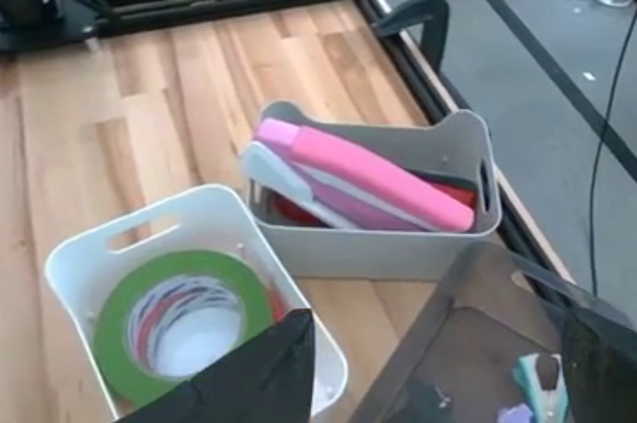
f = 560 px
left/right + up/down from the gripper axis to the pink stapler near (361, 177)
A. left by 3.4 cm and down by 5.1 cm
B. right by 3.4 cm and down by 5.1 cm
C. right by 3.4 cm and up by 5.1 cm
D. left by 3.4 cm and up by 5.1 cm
A. left by 3.4 cm and down by 5.1 cm
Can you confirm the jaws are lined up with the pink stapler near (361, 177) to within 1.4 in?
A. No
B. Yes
A. No
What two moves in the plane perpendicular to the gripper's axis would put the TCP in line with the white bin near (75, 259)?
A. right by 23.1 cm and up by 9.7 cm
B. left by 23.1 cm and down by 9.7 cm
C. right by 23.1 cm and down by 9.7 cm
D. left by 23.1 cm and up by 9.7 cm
B. left by 23.1 cm and down by 9.7 cm
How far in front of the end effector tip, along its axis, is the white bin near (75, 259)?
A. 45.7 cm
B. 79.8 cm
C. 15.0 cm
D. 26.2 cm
D. 26.2 cm
